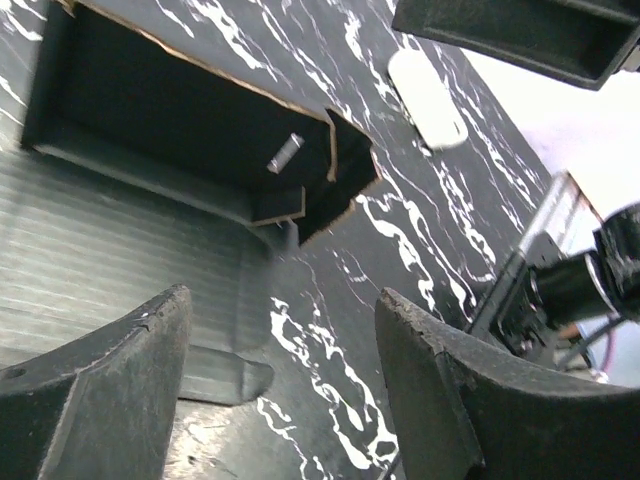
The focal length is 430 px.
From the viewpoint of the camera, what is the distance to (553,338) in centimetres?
42.4

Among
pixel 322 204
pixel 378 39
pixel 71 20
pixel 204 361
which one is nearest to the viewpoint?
pixel 71 20

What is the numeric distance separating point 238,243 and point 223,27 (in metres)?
0.181

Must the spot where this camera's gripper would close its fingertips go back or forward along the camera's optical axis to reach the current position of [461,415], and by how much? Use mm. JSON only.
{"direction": "back", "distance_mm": 70}

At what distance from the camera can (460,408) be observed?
0.259 feet

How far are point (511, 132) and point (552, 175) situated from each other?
0.311ft

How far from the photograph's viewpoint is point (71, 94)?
19.6 cm

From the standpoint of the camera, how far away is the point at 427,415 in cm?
9.7

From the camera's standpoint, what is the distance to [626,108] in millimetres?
573

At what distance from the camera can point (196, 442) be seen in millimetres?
195

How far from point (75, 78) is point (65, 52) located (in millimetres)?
17

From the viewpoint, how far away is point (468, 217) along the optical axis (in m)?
0.436

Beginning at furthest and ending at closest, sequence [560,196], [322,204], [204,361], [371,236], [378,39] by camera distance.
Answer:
[560,196]
[378,39]
[371,236]
[322,204]
[204,361]

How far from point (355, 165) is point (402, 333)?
0.140 m

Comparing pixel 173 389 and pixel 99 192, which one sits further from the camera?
pixel 99 192

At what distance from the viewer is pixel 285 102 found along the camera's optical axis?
8.01 inches

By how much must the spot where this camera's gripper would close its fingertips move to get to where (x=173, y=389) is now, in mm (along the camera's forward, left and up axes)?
(-24, 30, -25)

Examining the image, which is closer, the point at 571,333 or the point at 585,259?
the point at 585,259

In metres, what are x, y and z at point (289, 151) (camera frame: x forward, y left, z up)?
(0.239, 0.017, 0.049)

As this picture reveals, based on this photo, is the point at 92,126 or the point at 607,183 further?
the point at 607,183

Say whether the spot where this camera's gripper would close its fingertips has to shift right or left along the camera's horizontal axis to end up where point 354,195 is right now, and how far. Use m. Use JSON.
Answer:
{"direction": "right", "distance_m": 0.032}

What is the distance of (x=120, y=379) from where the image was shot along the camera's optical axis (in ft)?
0.278

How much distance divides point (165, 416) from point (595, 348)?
482 millimetres

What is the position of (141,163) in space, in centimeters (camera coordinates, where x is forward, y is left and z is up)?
(23.4, 9.9, 4.3)

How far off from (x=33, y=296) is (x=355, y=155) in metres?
0.171

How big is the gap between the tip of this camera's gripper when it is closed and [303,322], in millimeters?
116

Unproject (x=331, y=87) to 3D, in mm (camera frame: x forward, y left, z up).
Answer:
(381, -9, 133)
